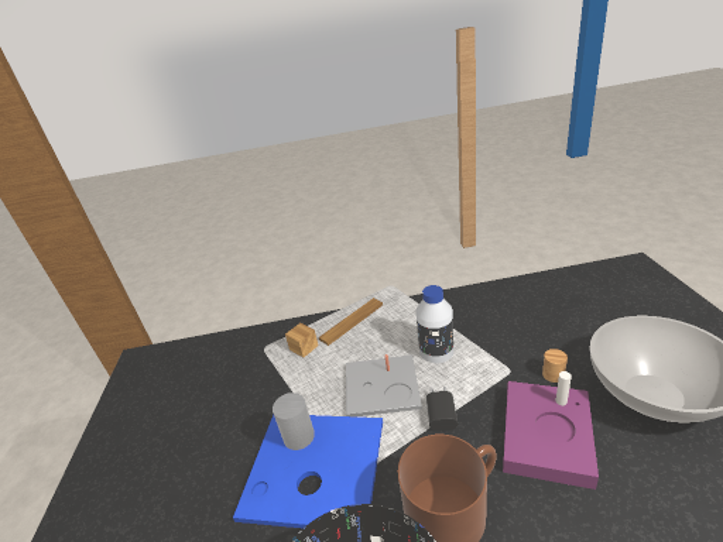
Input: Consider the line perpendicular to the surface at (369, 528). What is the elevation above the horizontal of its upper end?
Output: 16 deg
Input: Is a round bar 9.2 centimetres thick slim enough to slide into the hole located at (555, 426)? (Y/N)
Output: N
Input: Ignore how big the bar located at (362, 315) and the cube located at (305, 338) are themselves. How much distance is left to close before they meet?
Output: 1.0 centimetres
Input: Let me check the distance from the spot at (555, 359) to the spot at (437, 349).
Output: 16.8 centimetres
